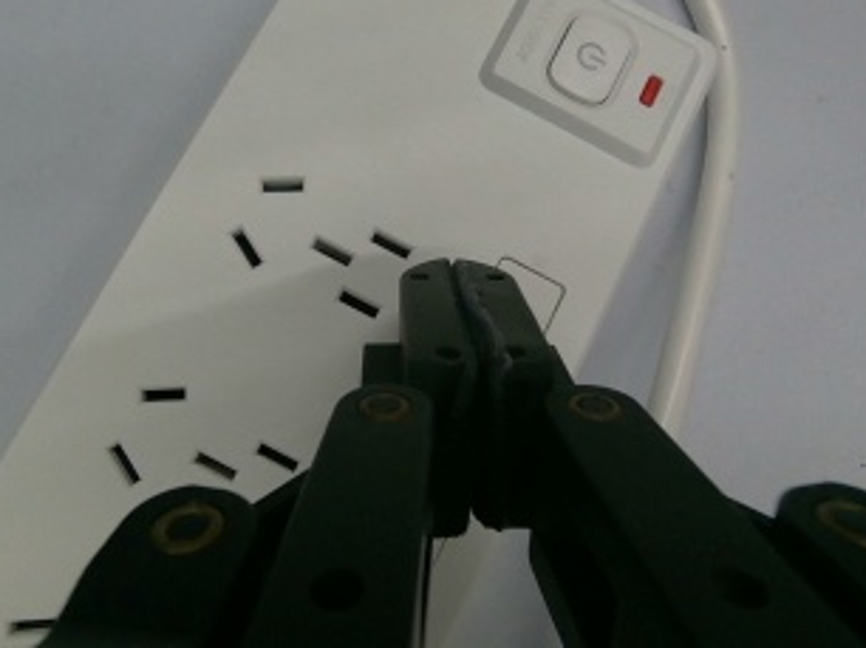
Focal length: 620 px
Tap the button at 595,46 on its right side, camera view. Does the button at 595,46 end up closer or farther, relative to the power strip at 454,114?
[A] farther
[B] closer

B

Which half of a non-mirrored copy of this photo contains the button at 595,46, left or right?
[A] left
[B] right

B

